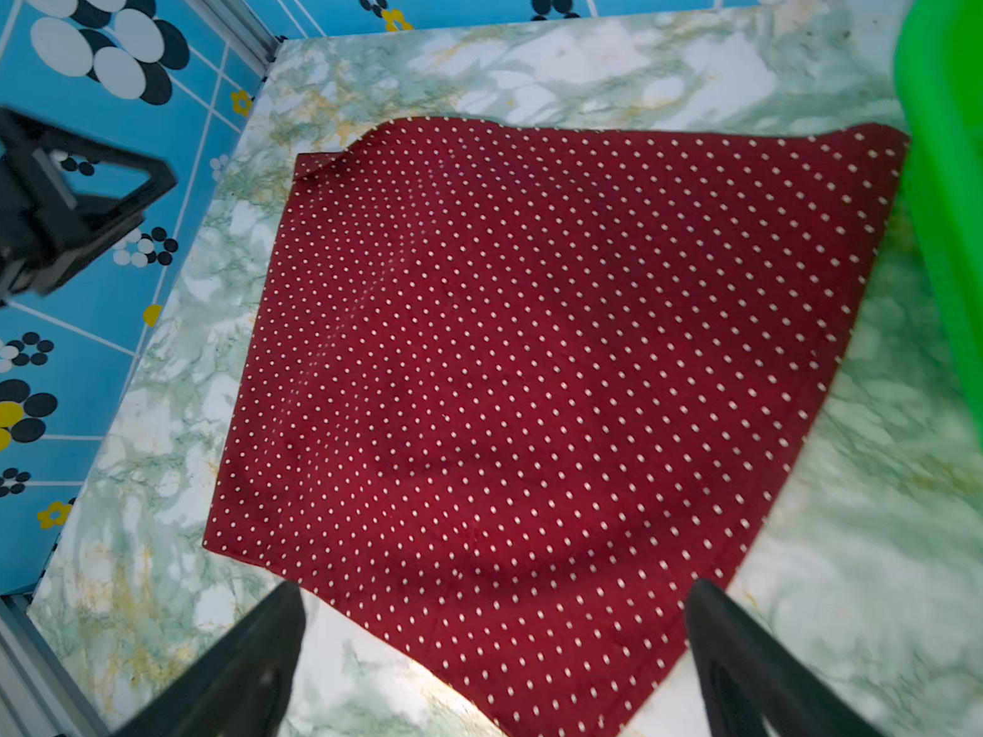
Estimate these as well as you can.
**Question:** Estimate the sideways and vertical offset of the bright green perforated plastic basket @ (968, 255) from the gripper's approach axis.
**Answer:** 0.187 m right; 0.051 m up.

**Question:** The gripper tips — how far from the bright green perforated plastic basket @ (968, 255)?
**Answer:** 0.219 m.

